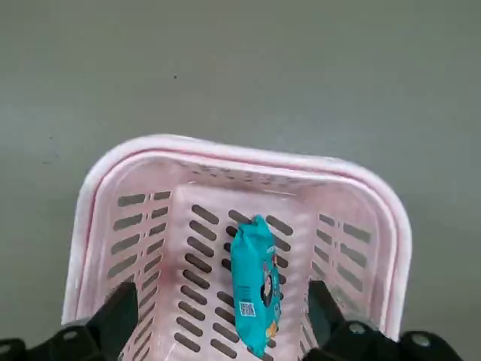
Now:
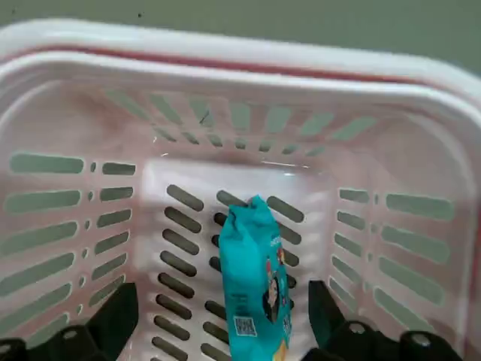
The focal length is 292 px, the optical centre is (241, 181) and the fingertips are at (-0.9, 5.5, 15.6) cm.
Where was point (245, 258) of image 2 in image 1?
[248, 261]
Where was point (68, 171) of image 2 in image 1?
[138, 201]
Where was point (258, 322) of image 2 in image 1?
[256, 306]
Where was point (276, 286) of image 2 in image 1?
[270, 282]
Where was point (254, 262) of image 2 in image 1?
[255, 264]
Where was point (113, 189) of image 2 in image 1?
[158, 210]
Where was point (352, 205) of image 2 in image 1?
[325, 226]
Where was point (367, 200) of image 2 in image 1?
[334, 225]
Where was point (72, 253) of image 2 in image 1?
[136, 254]
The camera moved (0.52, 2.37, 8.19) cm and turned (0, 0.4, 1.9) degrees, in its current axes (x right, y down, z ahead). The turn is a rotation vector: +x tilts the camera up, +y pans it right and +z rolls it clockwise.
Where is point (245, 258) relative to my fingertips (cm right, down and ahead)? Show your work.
Match in image 1: (248, 261)
Lens distortion: small
Corrected for the turn = (248, 261) rotated by (0, -0.4, -1.9) degrees = (249, 261)
Disparity in x = 249 - 245 = 4 px, too small to triangulate
Depth by eye ~ 19.1 cm
Right of the camera = (x - centre x) * depth / focal length = (245 - 241) * 19.1 / 292 = 0.3 cm
Down from the camera = (y - centre y) * depth / focal length = (258 - 181) * 19.1 / 292 = 5.0 cm
From the fingertips = (right, down, depth) - fingertips = (0.3, 5.0, 19.1) - (-0.9, 5.5, 15.6) = (1.2, -0.5, 3.5) cm
Would closing now pinch that exact spot? no
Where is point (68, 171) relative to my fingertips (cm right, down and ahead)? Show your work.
Match in image 1: (138, 201)
Lens distortion: small
Corrected for the turn = (138, 201) rotated by (0, -0.4, -1.9) degrees = (136, 204)
Disparity in x = 136 - 68 = 68 px
Pixels from centre = 136 - 241 = -105 px
Depth = (focal length * move right - pixels from centre * move ahead) / disparity = (292 * 0.52 - (-105) * 8.19) / 68 = (151.84 - (-859.95)) / 68 = 1011.79 / 68 = 14.9 cm
Right of the camera = (x - centre x) * depth / focal length = (68 - 241) * 14.9 / 292 = -8.8 cm
Down from the camera = (y - centre y) * depth / focal length = (171 - 181) * 14.9 / 292 = -0.5 cm
From the fingertips = (right, down, depth) - fingertips = (-8.8, -0.5, 14.9) - (-0.9, 5.5, 15.6) = (-7.9, -6.0, -0.7) cm
Would closing now pinch that exact spot? no
